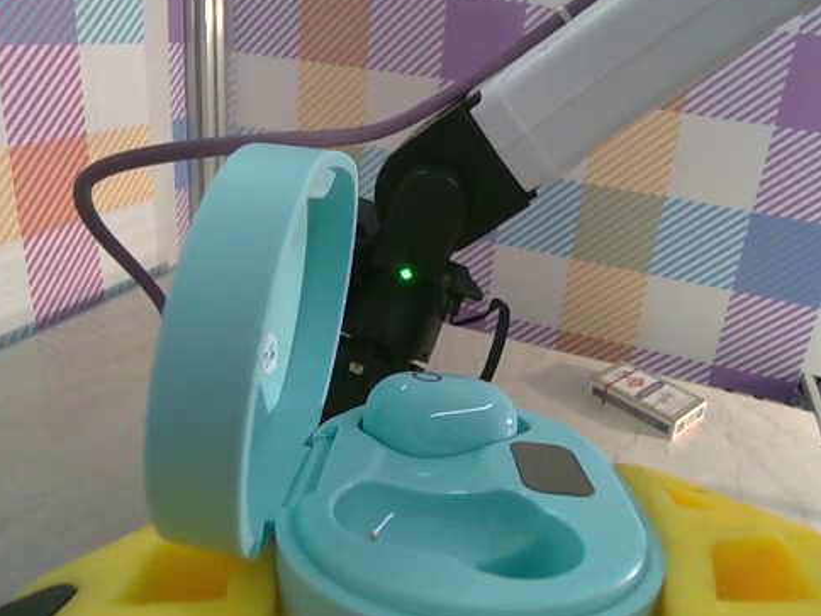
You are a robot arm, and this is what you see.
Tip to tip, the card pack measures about 0.09 metres.
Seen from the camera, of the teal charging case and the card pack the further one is the card pack.
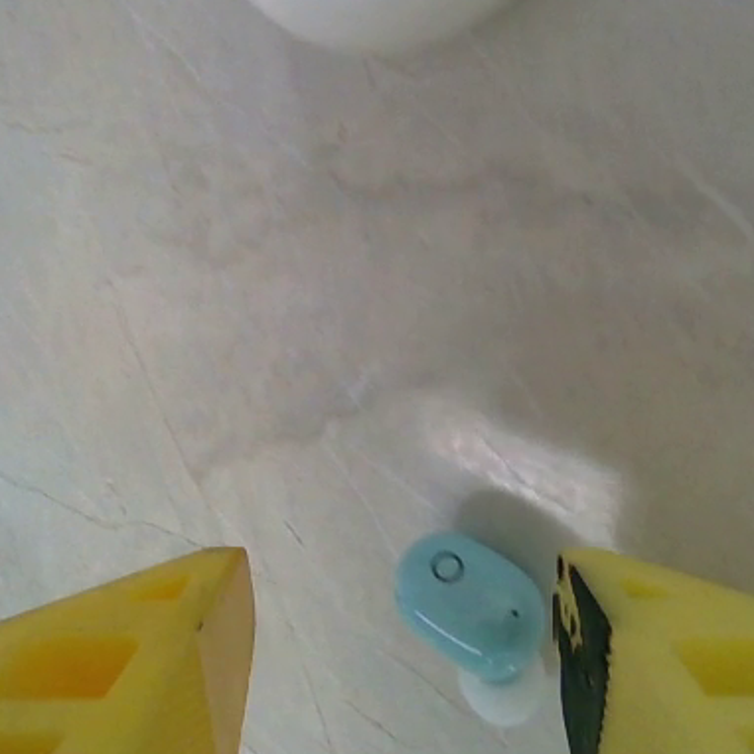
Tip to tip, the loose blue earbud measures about 0.03 metres.
